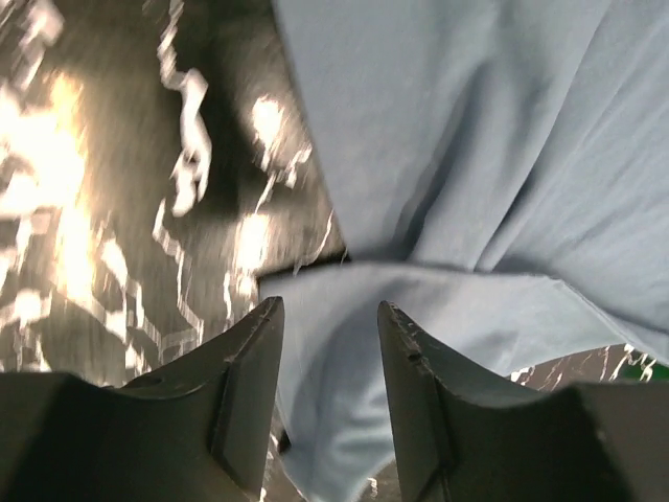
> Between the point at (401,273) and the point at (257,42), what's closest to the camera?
The point at (257,42).
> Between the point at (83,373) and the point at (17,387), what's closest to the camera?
The point at (17,387).
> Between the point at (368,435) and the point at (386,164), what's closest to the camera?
The point at (386,164).
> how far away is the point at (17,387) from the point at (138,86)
13.8 centimetres.
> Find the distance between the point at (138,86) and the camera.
14.3 centimetres.
